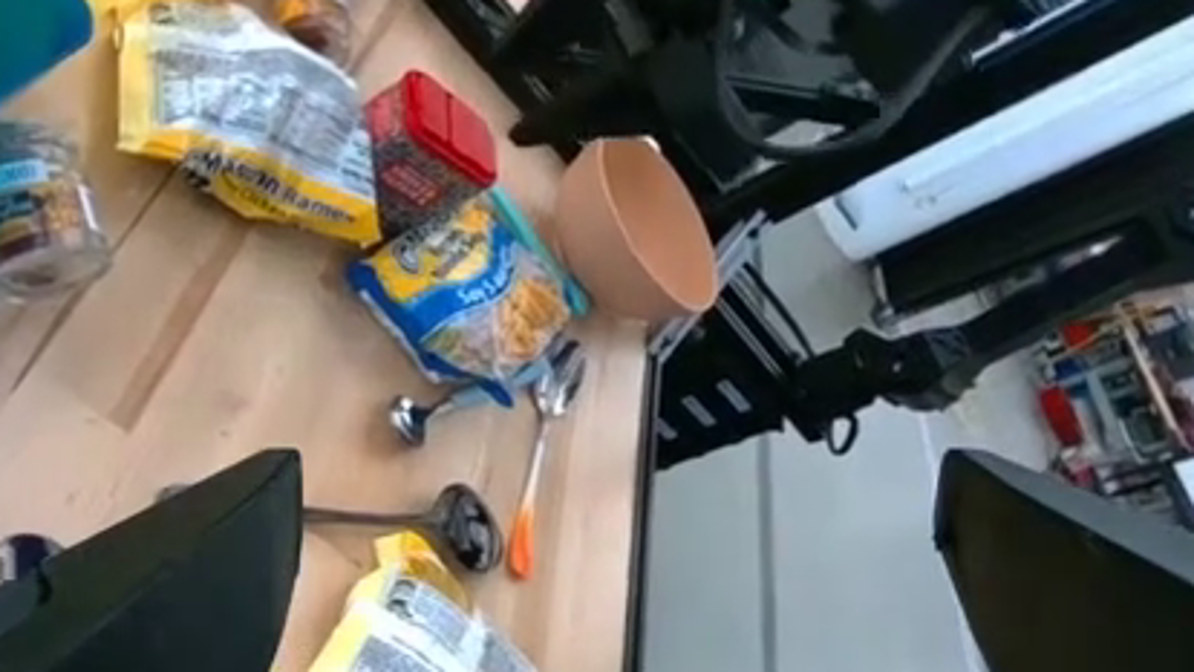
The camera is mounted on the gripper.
Operator: I'm wondering whether the ramen packet located at x=235, y=102 is less wide than 6 inches.
A: Yes
B: No
Robot: A: Yes
Operator: Range to the spice jar located at x=44, y=243?
A: 12.7 inches
B: 26.2 inches
C: 54.1 inches
D: 6.2 inches
Robot: A: 12.7 inches
Operator: Guess the length of the ramen packet located at x=235, y=102.
A: 1.2 inches
B: 5.0 inches
C: 0.6 inches
D: 2.4 inches
Robot: B: 5.0 inches
